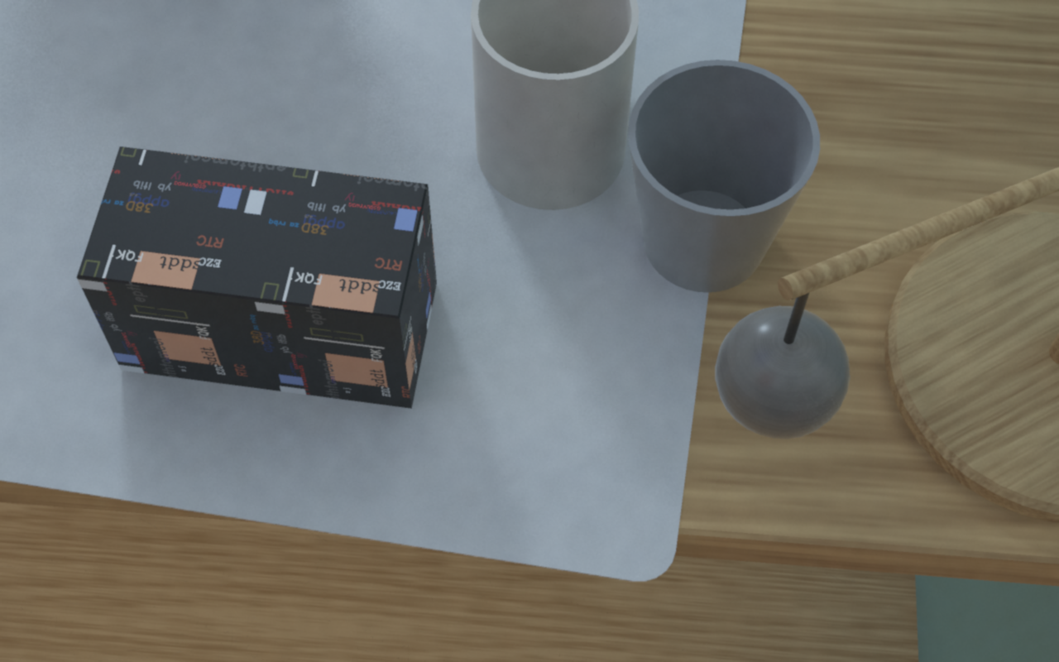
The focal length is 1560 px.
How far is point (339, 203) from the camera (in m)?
0.625
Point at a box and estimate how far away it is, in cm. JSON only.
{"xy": [263, 275], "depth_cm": 60.9}
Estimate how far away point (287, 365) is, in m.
0.650
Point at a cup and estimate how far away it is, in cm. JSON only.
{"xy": [718, 163], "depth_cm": 70.6}
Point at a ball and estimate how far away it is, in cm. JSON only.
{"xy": [782, 373], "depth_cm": 48.1}
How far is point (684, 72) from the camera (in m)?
0.659
